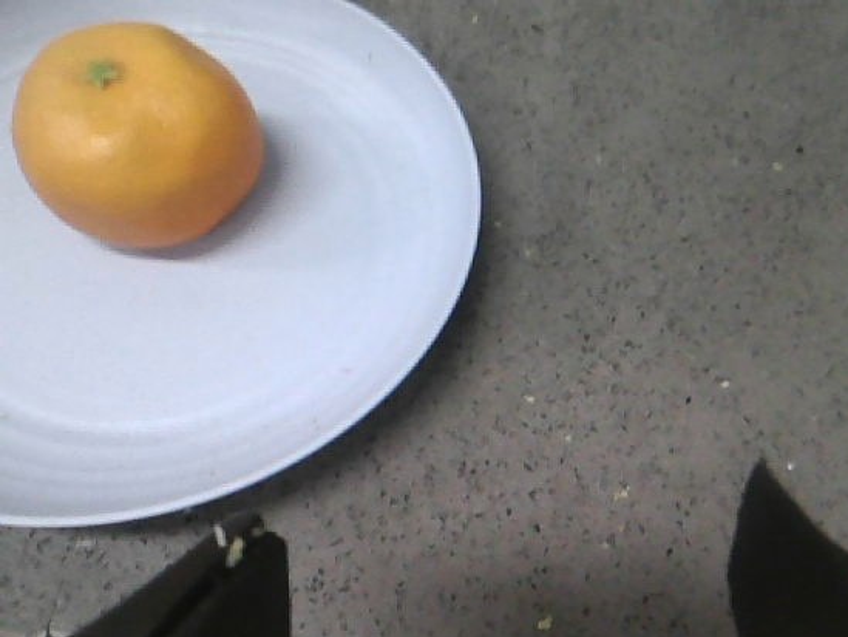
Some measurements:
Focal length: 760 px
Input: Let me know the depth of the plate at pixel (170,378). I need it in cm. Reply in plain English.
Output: Close to 25.0 cm.
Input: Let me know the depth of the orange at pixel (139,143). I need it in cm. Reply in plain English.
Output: Close to 22.6 cm.
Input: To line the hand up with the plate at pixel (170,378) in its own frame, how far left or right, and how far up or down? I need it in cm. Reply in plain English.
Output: Aligning the claw with the plate at pixel (170,378) in the gripper's frame takes 10.8 cm to the left and 2.5 cm down.
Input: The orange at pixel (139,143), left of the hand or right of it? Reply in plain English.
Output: Should be left.
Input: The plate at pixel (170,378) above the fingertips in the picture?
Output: Yes.
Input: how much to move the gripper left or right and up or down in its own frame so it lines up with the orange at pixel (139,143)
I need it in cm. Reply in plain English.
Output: The gripper should go 10.7 cm to the left and 4.9 cm up.
